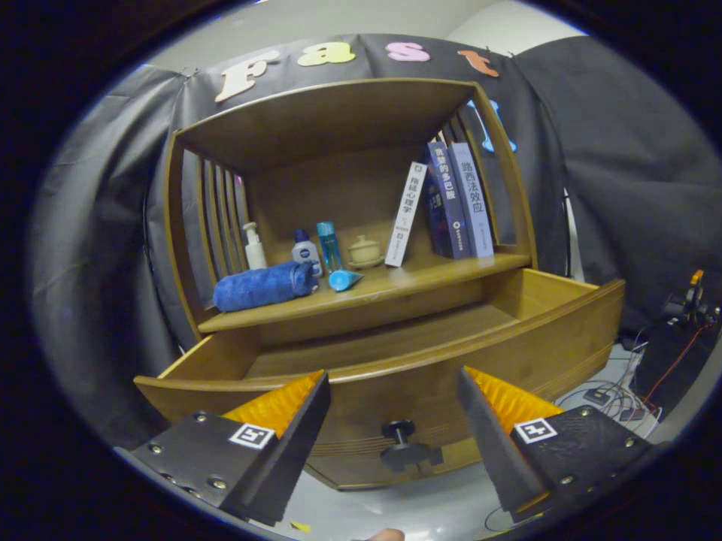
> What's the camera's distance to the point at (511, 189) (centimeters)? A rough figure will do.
32 centimeters
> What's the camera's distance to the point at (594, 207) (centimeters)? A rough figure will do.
63 centimeters
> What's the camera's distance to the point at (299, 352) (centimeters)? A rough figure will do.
42 centimeters
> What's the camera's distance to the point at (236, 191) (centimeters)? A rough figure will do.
59 centimeters
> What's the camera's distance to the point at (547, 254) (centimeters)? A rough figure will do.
79 centimeters
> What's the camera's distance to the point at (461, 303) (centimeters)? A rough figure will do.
46 centimeters
